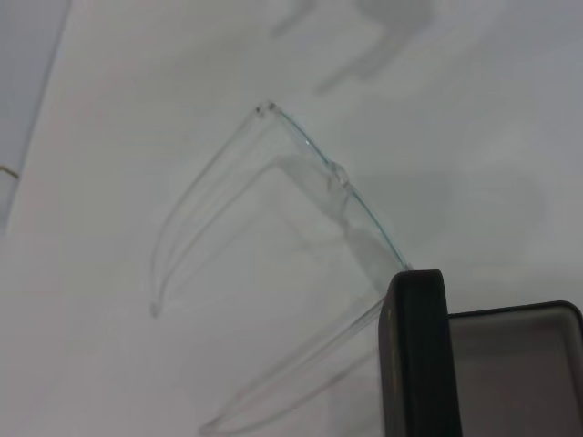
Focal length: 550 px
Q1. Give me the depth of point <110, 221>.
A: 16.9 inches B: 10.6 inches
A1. A: 16.9 inches

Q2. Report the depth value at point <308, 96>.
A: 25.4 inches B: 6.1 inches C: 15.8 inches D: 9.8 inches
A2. C: 15.8 inches

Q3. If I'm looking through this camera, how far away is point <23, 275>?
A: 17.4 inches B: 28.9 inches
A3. A: 17.4 inches

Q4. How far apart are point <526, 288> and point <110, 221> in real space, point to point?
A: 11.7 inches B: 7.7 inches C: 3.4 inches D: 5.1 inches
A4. A: 11.7 inches

